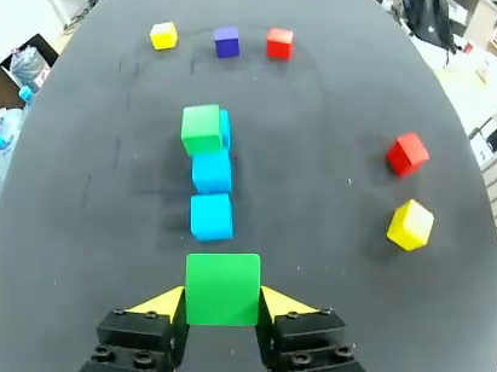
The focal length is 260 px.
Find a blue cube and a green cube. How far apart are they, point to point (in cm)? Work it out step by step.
Blue cube: pixel (211, 209), depth ≈ 19.8 cm
Green cube: pixel (221, 279), depth ≈ 9.5 cm
Difference across the image ≈ 2.3 cm
Depth difference = 19.8 - 9.5 = 10.3 cm
Straight-line distance = sqrt(difference across the image^2 + depth difference^2) = sqrt(2.3^2 + 10.3^2) = 10.6 cm
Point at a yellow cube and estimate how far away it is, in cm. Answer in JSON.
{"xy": [409, 231], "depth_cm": 16.8}
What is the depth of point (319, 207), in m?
0.22
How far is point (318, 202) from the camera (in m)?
0.22
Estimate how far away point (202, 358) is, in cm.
17.9
